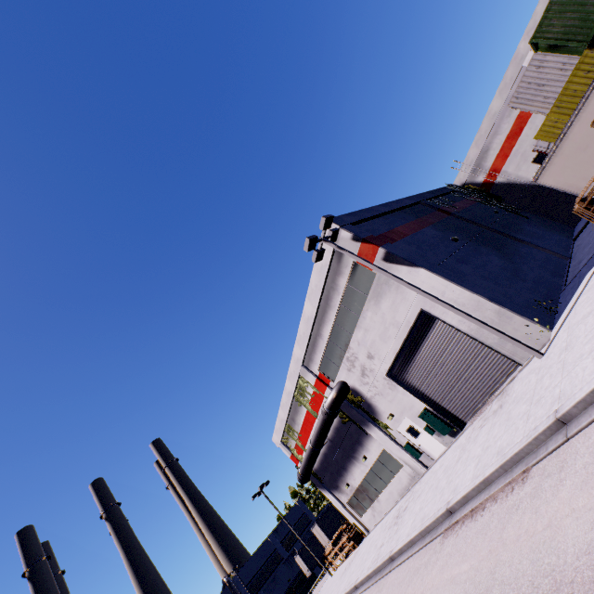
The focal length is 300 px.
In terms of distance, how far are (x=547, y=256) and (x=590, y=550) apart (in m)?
19.6

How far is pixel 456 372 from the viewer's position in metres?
14.7

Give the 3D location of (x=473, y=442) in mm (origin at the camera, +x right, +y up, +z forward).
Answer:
(6725, -5525, 11297)

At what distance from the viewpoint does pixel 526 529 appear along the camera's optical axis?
5379 millimetres

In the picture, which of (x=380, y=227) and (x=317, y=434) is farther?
(x=317, y=434)

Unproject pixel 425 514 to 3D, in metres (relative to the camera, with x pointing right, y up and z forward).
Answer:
(4.80, -8.13, 11.09)

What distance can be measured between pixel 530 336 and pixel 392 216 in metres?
10.7

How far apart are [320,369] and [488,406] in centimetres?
1077

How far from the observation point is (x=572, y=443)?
579cm

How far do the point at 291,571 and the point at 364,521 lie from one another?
3296cm

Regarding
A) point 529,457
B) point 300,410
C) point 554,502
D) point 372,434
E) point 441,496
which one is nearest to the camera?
point 554,502

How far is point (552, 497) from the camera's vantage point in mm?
5266

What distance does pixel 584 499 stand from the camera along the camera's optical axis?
4527mm

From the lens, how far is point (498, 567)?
17.8 feet

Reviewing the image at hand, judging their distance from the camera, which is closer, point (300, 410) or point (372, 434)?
point (372, 434)

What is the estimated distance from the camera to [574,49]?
1714 cm

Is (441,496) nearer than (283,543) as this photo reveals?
Yes

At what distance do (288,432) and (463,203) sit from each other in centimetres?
2559

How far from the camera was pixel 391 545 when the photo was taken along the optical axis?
1312 centimetres

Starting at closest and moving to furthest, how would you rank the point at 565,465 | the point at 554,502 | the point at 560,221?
the point at 554,502 → the point at 565,465 → the point at 560,221

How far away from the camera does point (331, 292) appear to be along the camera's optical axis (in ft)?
58.7

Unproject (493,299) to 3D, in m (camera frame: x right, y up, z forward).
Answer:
(8.09, -0.10, 12.24)

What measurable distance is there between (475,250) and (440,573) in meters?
15.2
